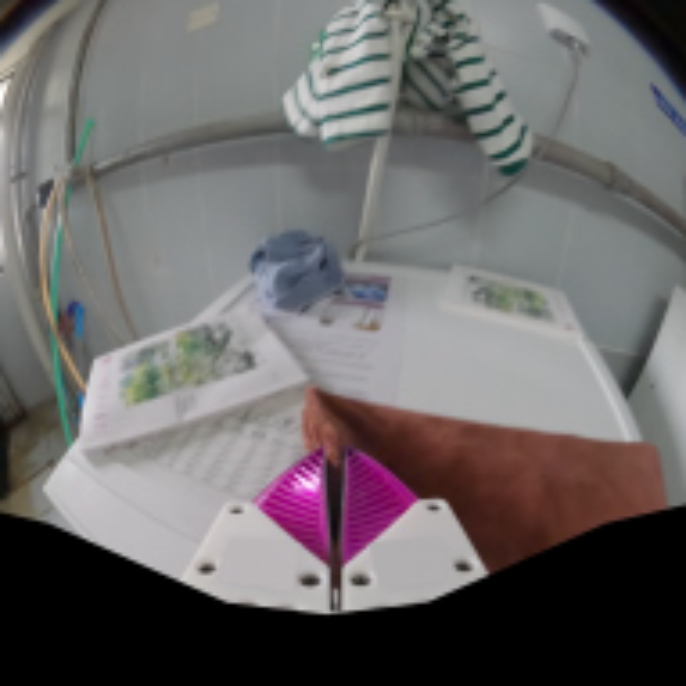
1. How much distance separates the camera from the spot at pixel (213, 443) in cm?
23.9 cm.
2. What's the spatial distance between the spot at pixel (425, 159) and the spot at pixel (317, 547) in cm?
57.6 cm.
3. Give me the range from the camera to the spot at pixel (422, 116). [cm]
37.2 cm.
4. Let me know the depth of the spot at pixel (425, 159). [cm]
47.8 cm.
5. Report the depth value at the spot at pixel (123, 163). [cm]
51.8 cm.
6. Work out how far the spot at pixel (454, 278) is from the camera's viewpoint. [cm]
50.7 cm.
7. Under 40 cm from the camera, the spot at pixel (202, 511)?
Yes.
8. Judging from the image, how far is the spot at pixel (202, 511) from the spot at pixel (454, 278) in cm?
49.2 cm.
